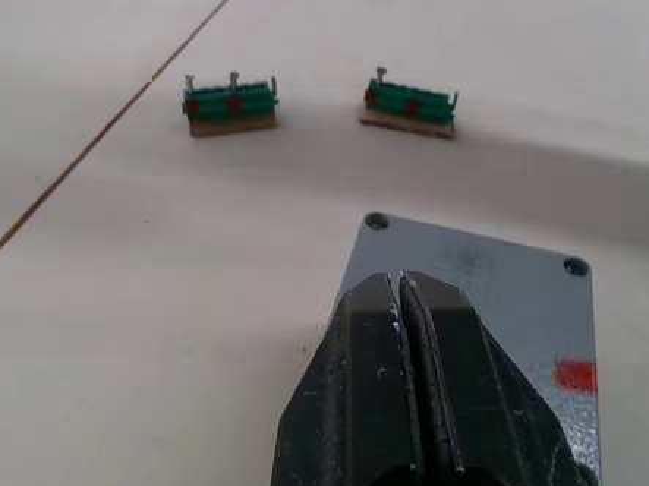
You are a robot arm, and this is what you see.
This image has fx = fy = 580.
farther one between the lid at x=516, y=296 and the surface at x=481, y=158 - the surface at x=481, y=158
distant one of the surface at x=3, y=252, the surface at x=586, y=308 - the surface at x=3, y=252
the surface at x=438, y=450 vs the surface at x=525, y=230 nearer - the surface at x=438, y=450
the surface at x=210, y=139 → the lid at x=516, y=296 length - 17.9 centimetres
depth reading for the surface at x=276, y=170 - 27.4 centimetres
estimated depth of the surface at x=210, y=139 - 28.6 centimetres
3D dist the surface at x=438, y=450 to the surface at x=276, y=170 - 22.4 centimetres
